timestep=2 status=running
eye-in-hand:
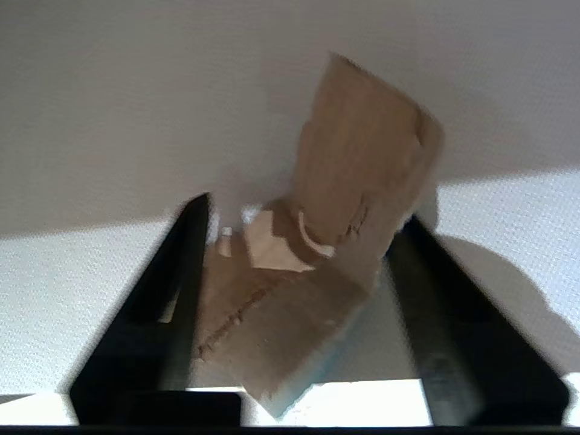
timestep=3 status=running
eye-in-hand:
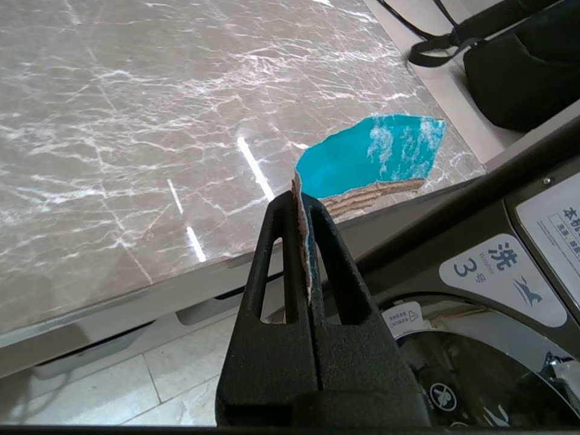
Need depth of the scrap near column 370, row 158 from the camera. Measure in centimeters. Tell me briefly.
13.6 cm from the camera.
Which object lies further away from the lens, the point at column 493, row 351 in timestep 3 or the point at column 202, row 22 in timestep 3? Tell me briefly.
The point at column 493, row 351 in timestep 3 is further away.
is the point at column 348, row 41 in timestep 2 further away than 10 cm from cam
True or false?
true
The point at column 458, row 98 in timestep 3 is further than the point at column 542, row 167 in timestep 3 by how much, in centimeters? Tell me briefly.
It's 12.9 cm deeper.
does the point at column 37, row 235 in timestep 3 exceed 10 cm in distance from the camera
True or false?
true
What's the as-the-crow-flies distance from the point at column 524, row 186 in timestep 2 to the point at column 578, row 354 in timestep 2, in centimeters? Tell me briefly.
My estimate is 5.7 cm.
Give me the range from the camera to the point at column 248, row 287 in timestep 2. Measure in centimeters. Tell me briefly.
Approximately 13.7 cm.
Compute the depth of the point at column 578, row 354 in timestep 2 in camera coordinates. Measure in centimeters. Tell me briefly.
13.1 cm.
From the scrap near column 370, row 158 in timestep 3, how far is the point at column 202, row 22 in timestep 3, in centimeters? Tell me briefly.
I'd say 42.1 cm.
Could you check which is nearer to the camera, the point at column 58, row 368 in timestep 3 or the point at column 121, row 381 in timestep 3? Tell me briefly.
The point at column 58, row 368 in timestep 3.
